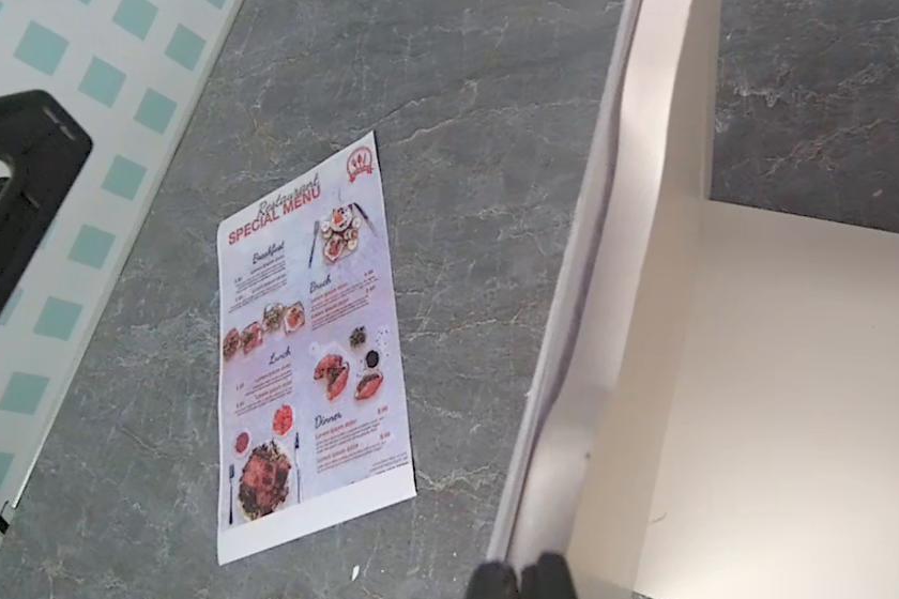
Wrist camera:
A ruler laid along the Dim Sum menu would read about 207 millimeters.
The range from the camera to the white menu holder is 295 millimeters.
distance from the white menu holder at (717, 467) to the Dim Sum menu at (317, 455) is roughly 222 millimeters
